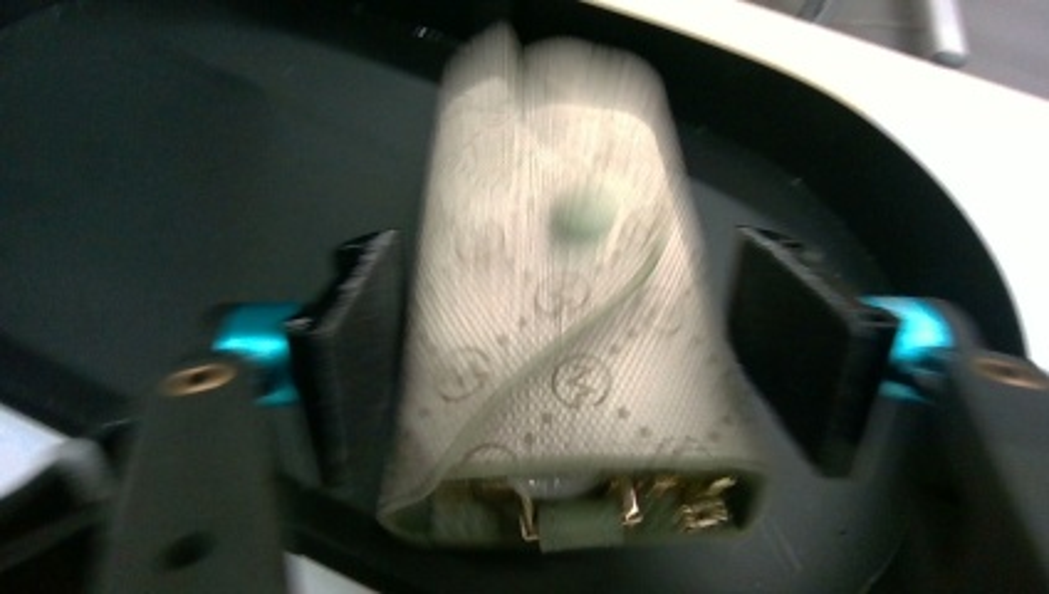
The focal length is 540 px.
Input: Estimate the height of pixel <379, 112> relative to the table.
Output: Its height is 0.0 centimetres.
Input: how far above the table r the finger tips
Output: I'd estimate 2.3 centimetres.
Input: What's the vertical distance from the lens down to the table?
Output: The camera is at 12.4 centimetres.
